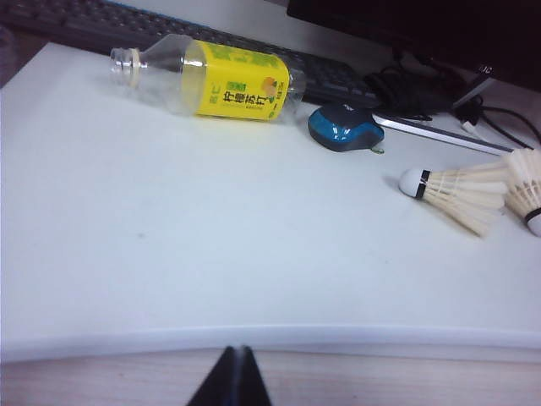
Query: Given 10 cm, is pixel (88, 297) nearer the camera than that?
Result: No.
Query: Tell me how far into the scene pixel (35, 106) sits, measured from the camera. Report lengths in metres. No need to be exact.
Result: 0.29 m.
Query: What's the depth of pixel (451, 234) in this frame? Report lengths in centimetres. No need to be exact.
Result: 34 cm.
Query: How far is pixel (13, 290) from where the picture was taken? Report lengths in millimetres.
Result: 175 mm.
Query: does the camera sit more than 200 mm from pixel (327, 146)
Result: Yes.
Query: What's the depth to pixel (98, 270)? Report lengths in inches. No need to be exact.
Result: 8 in.
